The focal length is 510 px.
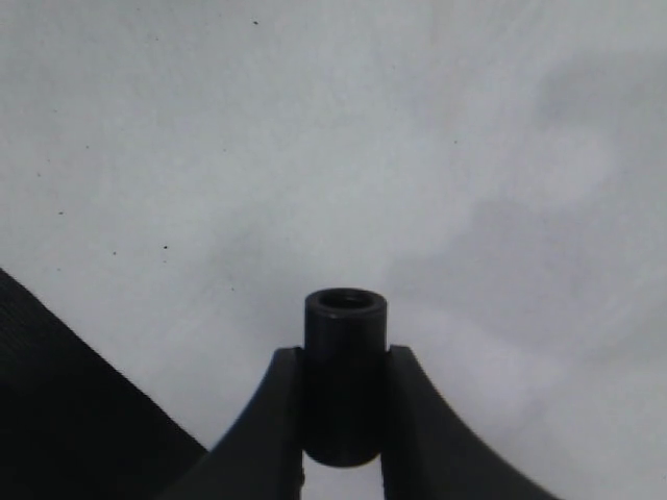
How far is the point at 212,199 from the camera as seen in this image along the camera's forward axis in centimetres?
22.9

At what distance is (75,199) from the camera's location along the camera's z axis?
0.755ft

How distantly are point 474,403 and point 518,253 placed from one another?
0.07 m

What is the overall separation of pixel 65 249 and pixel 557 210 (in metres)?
0.22

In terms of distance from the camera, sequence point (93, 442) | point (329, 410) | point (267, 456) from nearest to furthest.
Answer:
point (267, 456)
point (329, 410)
point (93, 442)

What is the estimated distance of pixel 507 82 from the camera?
0.711 feet

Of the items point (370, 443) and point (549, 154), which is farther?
point (549, 154)

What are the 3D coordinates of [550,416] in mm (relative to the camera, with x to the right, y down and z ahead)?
(98, 89, 244)

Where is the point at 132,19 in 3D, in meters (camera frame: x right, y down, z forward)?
(-0.088, -0.088, 0.216)

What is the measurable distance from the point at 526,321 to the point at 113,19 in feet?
0.73

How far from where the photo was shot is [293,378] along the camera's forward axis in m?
0.10

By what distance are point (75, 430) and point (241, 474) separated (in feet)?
0.70

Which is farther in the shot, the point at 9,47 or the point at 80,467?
the point at 80,467

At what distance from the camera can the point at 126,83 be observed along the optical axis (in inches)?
8.68

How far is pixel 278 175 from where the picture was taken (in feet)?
0.74

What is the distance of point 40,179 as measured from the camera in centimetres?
22.9

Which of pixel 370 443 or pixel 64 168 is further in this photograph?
pixel 64 168

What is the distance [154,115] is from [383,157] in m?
0.10

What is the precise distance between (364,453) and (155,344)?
0.16 meters

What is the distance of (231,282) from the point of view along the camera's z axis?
0.24m

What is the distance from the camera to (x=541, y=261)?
0.23 m

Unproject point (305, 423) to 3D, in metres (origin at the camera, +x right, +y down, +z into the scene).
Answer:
(-0.008, 0.040, 0.105)

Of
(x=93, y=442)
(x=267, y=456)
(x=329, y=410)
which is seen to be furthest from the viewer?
(x=93, y=442)
